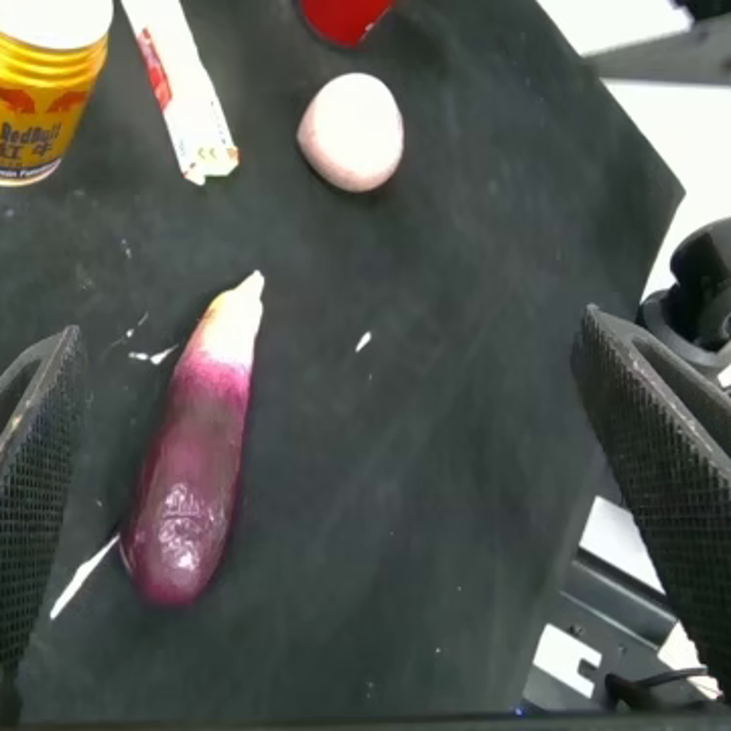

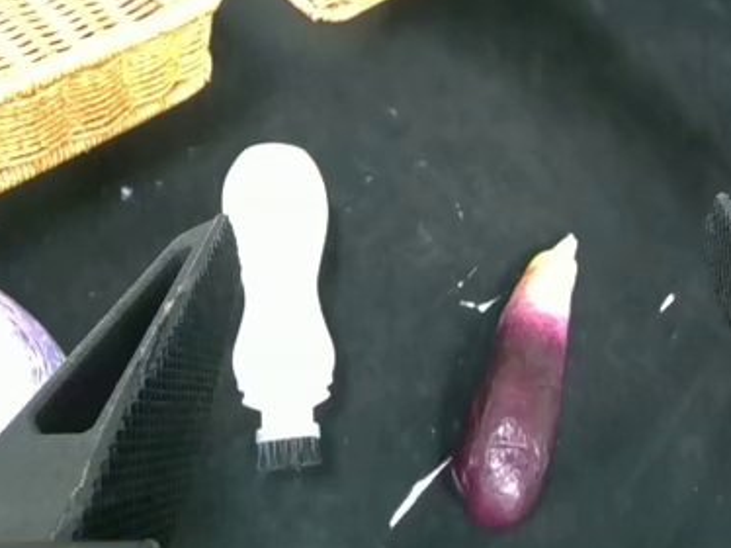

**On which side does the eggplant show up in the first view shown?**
left

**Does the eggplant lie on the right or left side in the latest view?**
right

